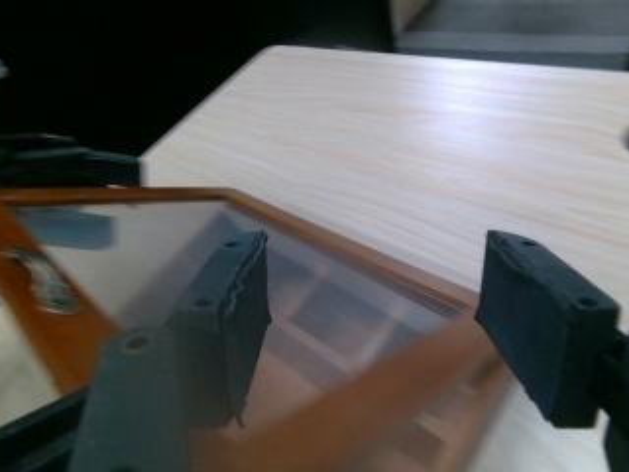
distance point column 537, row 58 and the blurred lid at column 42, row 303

1580 mm

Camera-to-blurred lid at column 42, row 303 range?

150 mm

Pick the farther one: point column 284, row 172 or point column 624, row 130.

point column 284, row 172

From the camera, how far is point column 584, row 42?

1318 mm

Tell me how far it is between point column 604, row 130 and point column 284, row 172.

302 mm

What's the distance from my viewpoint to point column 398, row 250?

344 mm

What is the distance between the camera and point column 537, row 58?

1354 mm

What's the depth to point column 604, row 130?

345 mm

